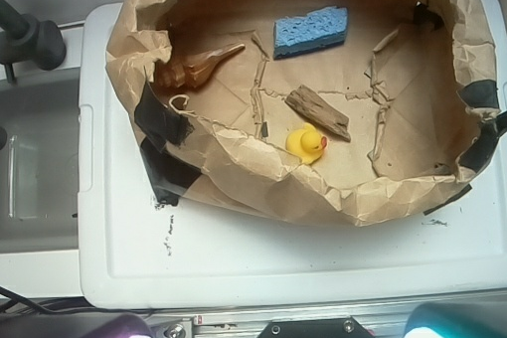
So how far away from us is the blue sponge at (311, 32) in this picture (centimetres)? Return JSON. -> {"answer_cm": 28.4}
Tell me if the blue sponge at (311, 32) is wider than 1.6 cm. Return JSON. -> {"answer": true}
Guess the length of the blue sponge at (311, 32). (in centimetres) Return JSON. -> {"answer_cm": 6.6}
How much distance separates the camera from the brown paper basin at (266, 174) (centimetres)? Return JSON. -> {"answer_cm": 18.4}
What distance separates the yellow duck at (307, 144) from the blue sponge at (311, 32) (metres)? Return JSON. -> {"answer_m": 0.103}
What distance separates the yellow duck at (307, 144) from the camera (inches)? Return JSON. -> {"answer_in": 10.8}
